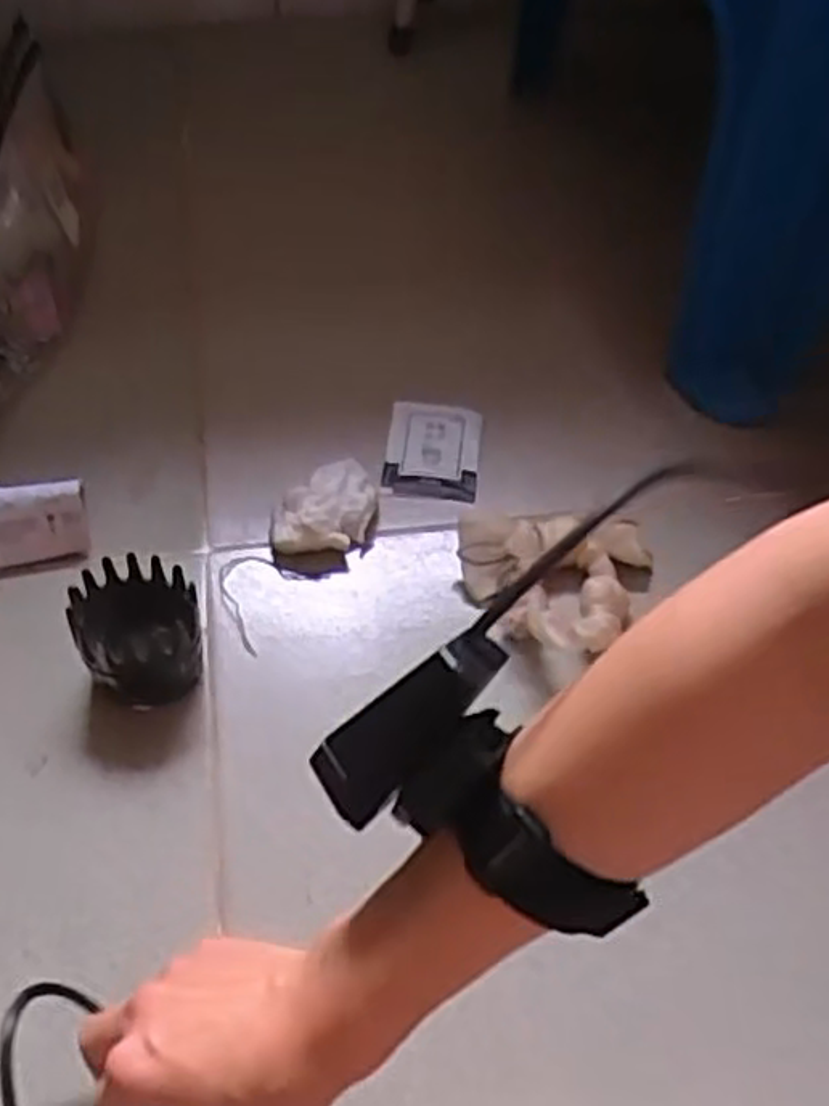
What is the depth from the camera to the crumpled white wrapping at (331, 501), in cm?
64.1
